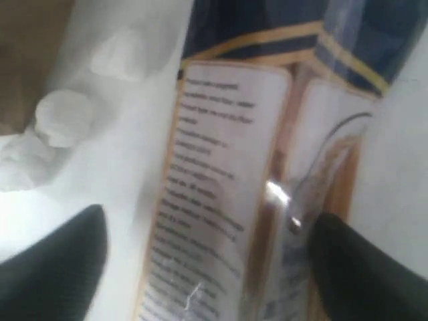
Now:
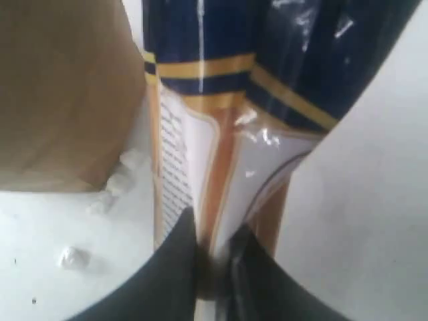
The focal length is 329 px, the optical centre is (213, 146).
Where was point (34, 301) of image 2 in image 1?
out of view
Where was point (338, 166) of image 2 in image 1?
out of view
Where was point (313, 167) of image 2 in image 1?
out of view
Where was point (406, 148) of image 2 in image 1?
out of view
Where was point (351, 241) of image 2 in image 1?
out of view
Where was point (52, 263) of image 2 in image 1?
out of view
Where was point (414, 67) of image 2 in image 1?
out of view
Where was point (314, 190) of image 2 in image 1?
out of view
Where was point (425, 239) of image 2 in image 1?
out of view
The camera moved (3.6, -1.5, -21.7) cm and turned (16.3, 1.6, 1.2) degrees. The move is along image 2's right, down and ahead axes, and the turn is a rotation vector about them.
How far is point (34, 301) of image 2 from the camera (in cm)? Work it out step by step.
Match in image 1: out of view, so can't triangulate
Depth by eye ≈ 33.0 cm
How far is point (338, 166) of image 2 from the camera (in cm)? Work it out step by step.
Match in image 1: out of view, so can't triangulate
Depth by eye ≈ 36.4 cm
